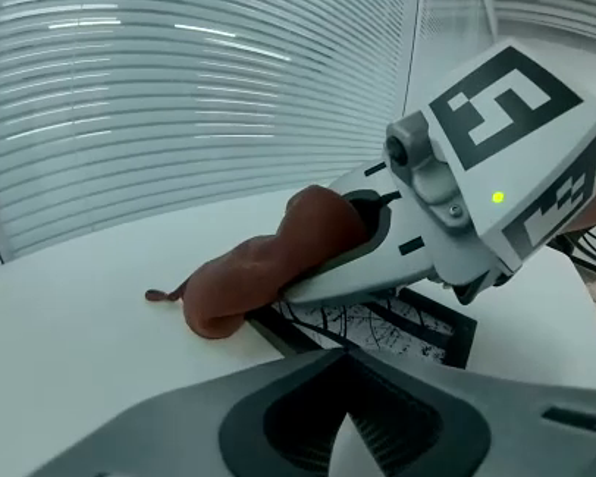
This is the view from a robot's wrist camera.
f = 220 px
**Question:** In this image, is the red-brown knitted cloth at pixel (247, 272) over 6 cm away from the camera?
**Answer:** yes

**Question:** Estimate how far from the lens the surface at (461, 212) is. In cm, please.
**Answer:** around 8.6 cm

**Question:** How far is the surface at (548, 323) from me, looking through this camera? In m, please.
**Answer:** around 0.157 m

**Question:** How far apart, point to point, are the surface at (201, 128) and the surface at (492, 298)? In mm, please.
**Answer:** around 525 mm

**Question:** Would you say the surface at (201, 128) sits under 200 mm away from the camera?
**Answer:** no

